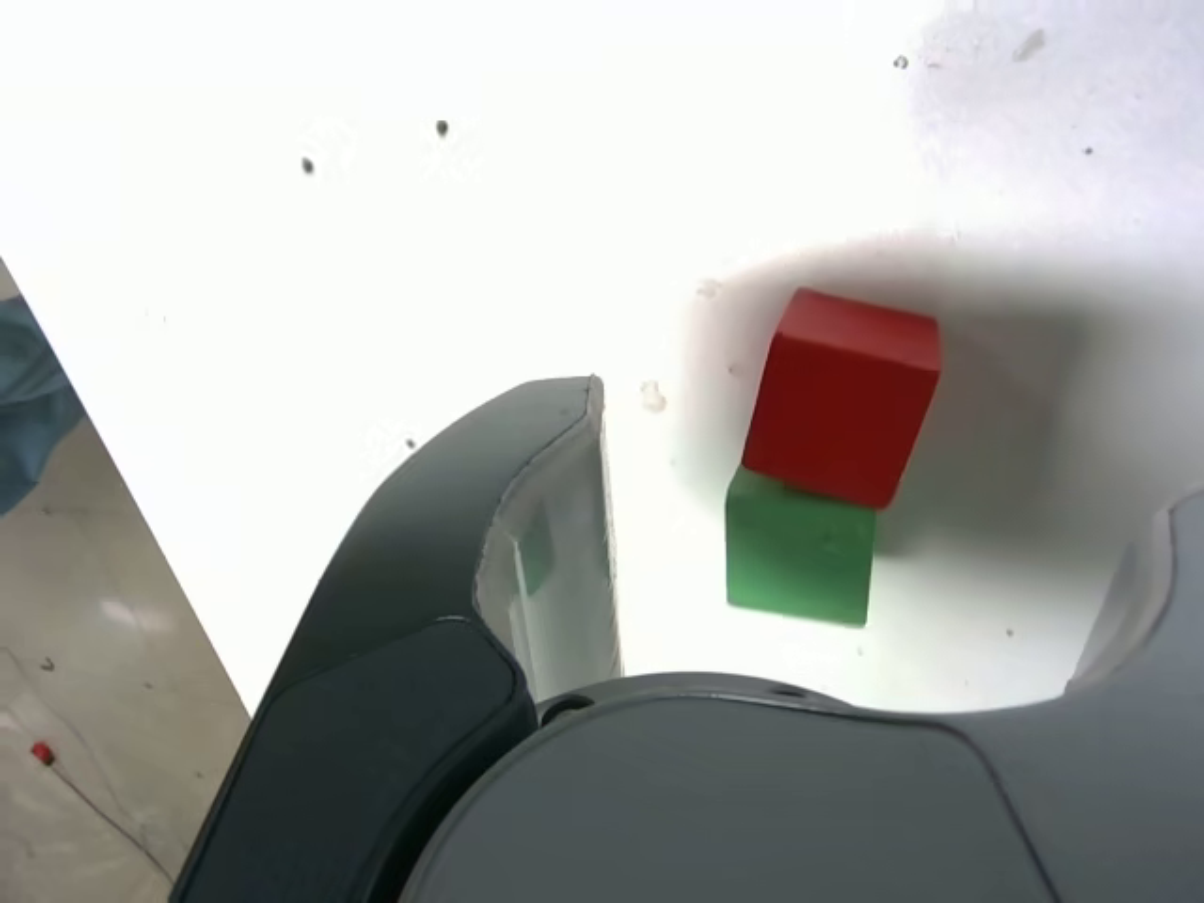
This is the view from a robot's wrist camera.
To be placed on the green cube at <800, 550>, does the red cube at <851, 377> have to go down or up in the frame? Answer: down
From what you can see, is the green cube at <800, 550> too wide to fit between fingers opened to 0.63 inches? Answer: Yes
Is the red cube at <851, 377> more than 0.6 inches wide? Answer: Yes
